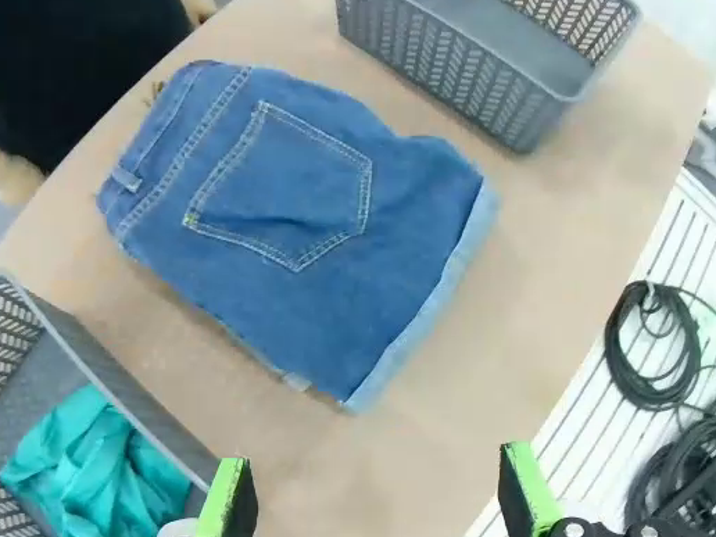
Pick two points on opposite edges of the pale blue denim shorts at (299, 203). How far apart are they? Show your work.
Real size ≈ 21.3 cm
Edges: (225, 325), (361, 104)
Apparent size = √((361 − 225)² + (325 − 104)²) = 259 px
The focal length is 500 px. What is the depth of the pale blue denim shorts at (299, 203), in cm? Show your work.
Depth = focal length × real size ÷ apparent size = 500 × 21.3 ÷ 259 = 41.1 cm
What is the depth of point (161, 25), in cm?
59.9
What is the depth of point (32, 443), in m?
0.394
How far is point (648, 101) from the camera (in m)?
0.556
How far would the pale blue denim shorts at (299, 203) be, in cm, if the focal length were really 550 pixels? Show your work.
Depth = focal length × real size ÷ apparent size = 550 × 21.3 ÷ 259 = 45.2 cm
